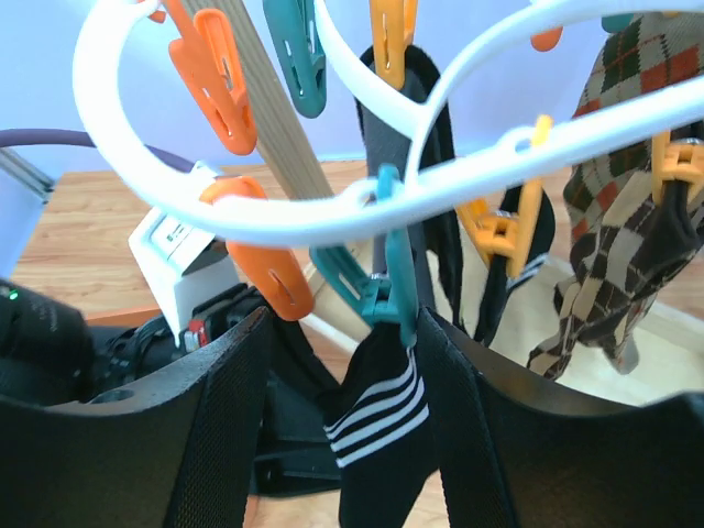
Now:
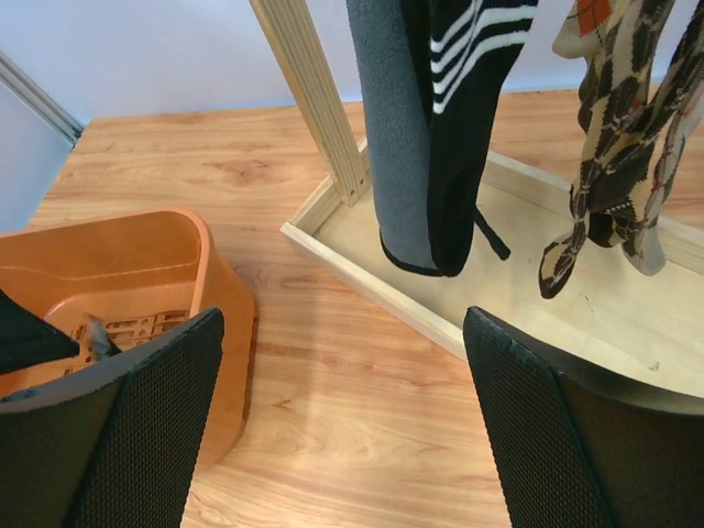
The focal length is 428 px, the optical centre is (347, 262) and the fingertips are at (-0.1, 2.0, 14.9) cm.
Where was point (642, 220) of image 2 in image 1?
[621, 342]
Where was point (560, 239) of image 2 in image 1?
[545, 345]
